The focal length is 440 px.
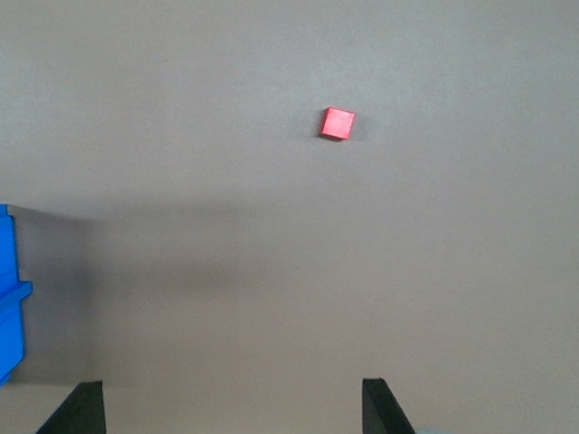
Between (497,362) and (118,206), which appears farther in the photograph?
(497,362)

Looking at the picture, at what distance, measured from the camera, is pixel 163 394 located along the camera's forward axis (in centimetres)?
66.4

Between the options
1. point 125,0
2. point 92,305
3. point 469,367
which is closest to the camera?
point 125,0

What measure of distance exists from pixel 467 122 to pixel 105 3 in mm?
506

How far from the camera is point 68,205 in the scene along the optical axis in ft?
1.99

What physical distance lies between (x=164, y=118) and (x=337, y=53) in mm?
246

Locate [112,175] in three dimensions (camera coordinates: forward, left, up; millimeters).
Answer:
(602, 248, 59)

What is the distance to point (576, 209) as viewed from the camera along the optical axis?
63.8cm

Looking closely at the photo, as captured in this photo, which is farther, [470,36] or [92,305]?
[92,305]

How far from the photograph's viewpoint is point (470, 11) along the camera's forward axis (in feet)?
1.92

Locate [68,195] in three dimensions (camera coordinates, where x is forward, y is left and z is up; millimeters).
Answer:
(603, 314, 31)

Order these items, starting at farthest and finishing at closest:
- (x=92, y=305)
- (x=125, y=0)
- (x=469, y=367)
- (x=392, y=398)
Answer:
(x=469, y=367) > (x=92, y=305) > (x=125, y=0) > (x=392, y=398)

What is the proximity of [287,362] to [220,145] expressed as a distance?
337 millimetres

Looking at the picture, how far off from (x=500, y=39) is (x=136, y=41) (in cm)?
47.8

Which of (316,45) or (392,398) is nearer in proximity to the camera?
(392,398)

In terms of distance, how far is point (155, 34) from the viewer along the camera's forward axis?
572mm

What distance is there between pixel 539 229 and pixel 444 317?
0.18 meters

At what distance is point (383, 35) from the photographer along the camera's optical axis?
1.922ft

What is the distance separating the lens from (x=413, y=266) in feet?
2.11

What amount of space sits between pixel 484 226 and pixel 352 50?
0.31 meters

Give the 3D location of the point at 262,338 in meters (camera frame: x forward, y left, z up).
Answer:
(0.654, 0.041, -0.183)

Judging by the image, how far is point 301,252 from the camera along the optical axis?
633 millimetres

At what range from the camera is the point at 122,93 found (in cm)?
58.3
